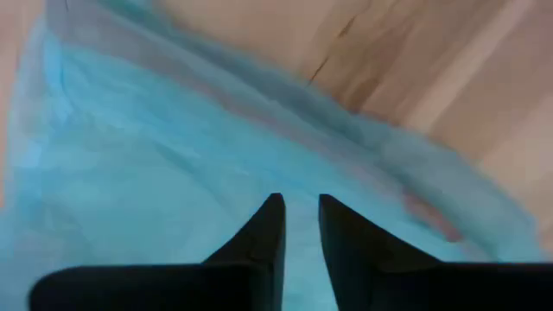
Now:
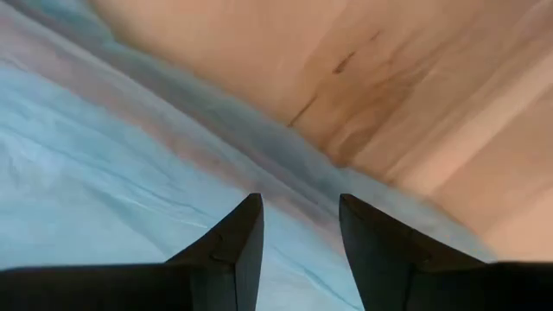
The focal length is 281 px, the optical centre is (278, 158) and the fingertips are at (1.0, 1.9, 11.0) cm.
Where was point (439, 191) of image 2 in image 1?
[435, 127]
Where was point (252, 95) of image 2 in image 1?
[278, 62]
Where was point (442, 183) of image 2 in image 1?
[437, 119]
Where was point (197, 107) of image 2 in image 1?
[242, 73]
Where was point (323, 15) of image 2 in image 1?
out of view
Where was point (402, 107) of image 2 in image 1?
[397, 58]
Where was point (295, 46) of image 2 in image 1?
[307, 19]
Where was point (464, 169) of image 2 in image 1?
[454, 105]
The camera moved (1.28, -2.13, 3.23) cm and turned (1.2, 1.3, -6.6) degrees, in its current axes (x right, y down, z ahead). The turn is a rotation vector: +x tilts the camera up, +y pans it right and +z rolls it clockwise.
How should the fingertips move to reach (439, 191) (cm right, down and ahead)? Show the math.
In image 1: (435, 127)
Lens distortion: small
With the camera's turn undone = (435, 127) rotated by (-1.2, -1.3, 6.6) degrees = (429, 151)
Parallax in y = 151 − 191 = -40 px
Pixels from centre = 151 − 158 = -7 px
Depth = (focal length × move down − pixels from centre × move ahead) / parallax = (281 × (-2.13) − (-7) × 3.23) / (-40) = (-598.53 − (-22.61)) / (-40) = -575.92 / (-40) = 14.4 cm
Right of the camera = (x − centre x) × depth / focal length = (439 − 278) × 14.4 / 281 = 8.3 cm
Down from the camera = (y − centre y) × depth / focal length = (191 − 158) × 14.4 / 281 = 1.7 cm
Offset = (right, down, depth) − fingertips = (8.3, 1.7, 14.4) − (1.0, 1.9, 11.0) = (7.3, -0.2, 3.4) cm
Would closing now pinch that exact spot? no
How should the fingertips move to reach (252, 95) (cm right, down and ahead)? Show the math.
In image 1: (278, 62)
Lens distortion: small
With the camera's turn undone = (278, 62) rotated by (-1.2, -1.3, 6.6) degrees = (282, 69)
Parallax in x = 282 − 252 = 30 px
Pixels from centre = 282 − 278 = 4 px
Depth = (focal length × move right − pixels from centre × move ahead) / parallax = (281 × 1.28 − 4 × 3.23) / 30 = (359.68 − 12.92) / 30 = 346.76 / 30 = 11.6 cm
Right of the camera = (x − centre x) × depth / focal length = (252 − 278) × 11.6 / 281 = -1.1 cm
Down from the camera = (y − centre y) × depth / focal length = (95 − 158) × 11.6 / 281 = -2.6 cm
Offset = (right, down, depth) − fingertips = (-1.1, -2.6, 11.6) − (1.0, 1.9, 11.0) = (-2.1, -4.5, 0.6) cm
Would closing now pinch that exact spot? no
